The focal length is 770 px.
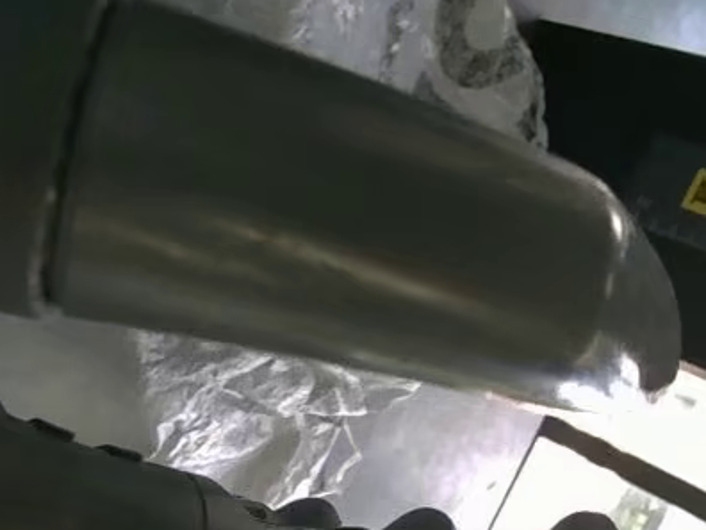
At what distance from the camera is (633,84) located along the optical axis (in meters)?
0.353

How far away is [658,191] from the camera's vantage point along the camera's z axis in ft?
1.097

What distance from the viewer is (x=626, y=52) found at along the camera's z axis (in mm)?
358

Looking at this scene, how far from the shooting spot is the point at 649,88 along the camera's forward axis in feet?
1.143

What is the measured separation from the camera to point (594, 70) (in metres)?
0.365

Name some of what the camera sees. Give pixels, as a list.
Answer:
- crumpled parcel (270, 382)
